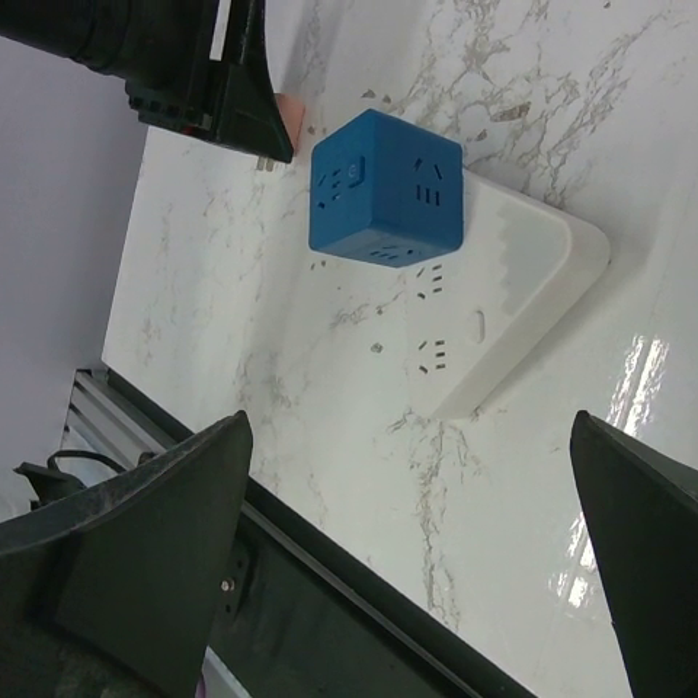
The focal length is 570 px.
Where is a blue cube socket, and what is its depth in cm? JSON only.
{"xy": [387, 178], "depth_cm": 26.8}
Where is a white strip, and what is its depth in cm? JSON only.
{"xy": [217, 50], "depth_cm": 38.1}
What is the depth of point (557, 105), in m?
0.311
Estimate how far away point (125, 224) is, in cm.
68.9
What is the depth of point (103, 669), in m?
0.081
